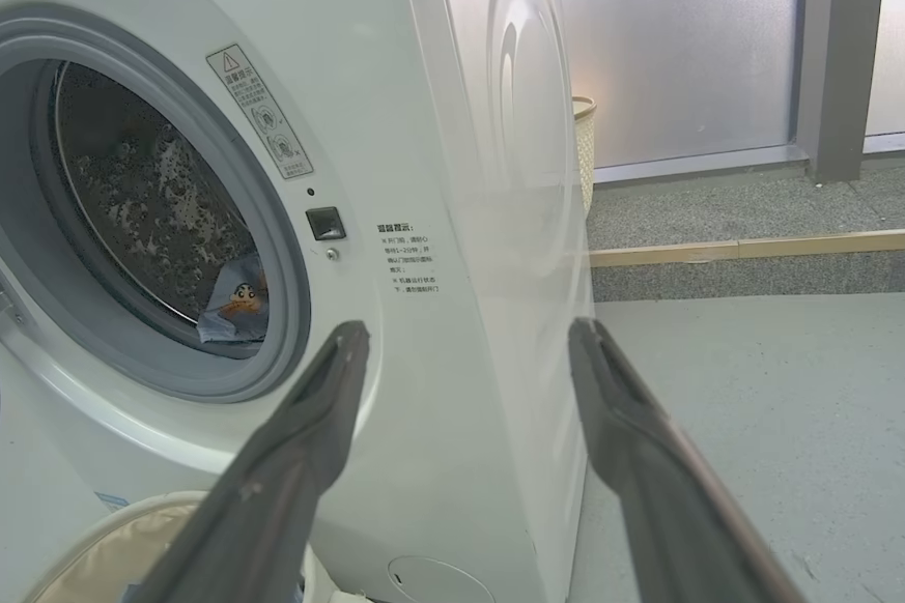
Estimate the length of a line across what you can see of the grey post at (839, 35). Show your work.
Physical size ≈ 12.9 cm
Endpoints: (799, 33), (876, 38)
Apparent size = sqrt((876 - 799)^2 + (38 - 33)^2) = 77 px
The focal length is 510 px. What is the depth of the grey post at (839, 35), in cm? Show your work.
Distance = focal length * physical size / apparent size = 510 * 12.9 / 77 = 85.4 cm
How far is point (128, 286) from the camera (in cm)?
51.7
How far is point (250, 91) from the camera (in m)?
0.288
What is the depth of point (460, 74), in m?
0.270
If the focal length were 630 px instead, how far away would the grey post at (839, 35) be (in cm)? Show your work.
Distance = focal length * physical size / apparent size = 630 * 12.9 / 77 = 105.5 cm
